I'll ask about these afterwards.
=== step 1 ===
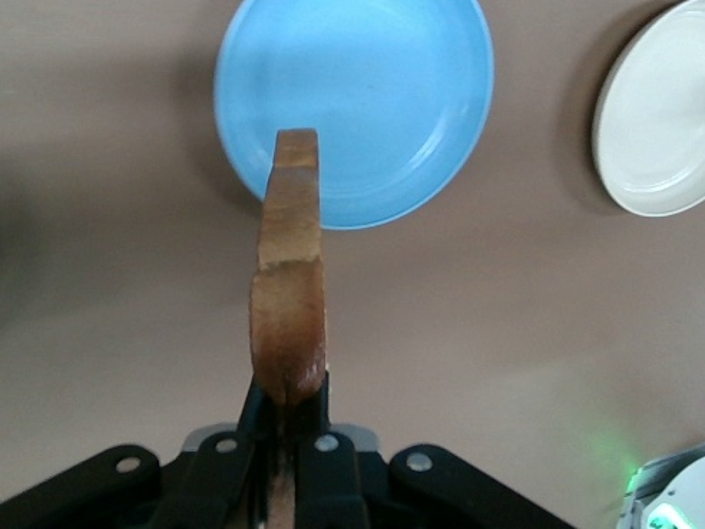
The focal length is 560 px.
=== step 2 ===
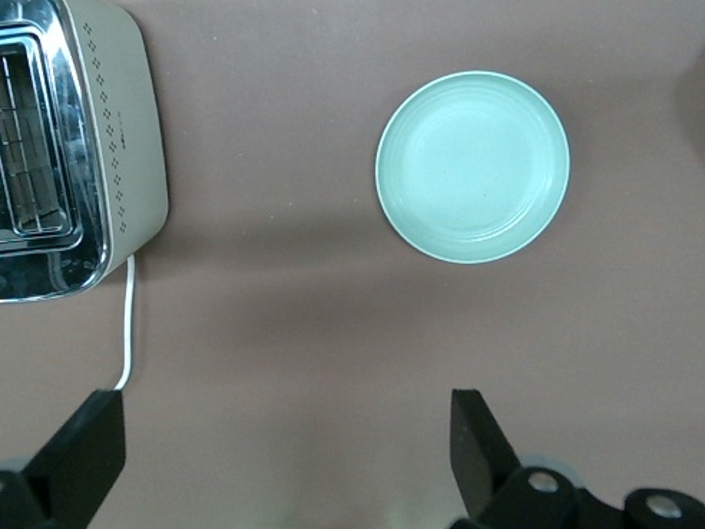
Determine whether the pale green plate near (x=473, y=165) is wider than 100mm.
Yes.
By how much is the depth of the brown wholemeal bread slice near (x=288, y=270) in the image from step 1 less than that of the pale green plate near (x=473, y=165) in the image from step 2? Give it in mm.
458mm.
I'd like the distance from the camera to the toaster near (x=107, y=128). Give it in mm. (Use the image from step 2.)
About 434mm.
